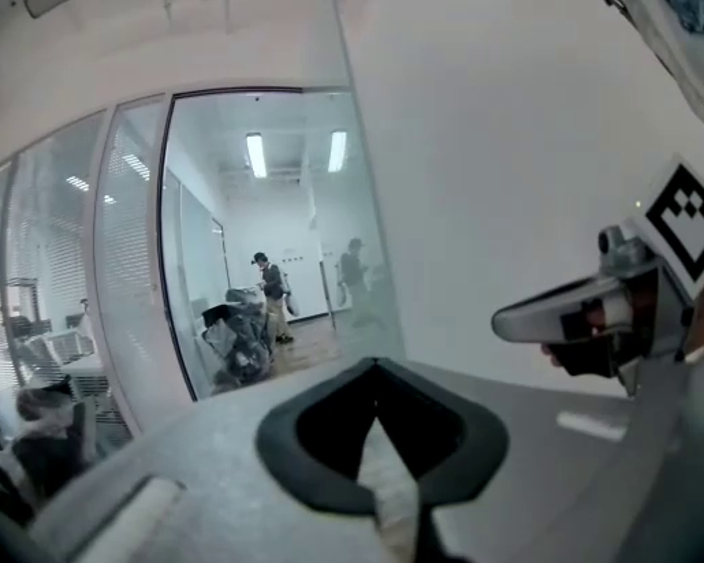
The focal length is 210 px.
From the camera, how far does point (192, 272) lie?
197.6cm

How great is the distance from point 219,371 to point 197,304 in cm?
75.1

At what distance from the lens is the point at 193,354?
5.350 feet

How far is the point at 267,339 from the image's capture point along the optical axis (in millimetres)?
2340

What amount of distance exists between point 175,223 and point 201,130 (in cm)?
168.2

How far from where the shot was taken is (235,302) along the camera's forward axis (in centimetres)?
188.8

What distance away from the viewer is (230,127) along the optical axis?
2.33 m

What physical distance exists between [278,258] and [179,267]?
2343 mm

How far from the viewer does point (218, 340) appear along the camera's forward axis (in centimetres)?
170.7

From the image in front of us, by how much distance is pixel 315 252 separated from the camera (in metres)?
4.29

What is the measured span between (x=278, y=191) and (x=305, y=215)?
0.75 meters

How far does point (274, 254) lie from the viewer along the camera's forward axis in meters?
3.98

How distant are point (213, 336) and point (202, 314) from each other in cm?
21.9

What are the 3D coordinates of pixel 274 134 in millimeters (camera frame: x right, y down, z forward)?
(-1296, -2316, 2708)

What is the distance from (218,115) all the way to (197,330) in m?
2.76

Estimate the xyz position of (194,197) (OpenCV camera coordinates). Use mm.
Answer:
(-2009, -1000, 2130)

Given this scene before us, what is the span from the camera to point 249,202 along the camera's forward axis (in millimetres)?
3686

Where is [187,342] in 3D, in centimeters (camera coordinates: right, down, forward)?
(-147.1, 58.0, 159.1)
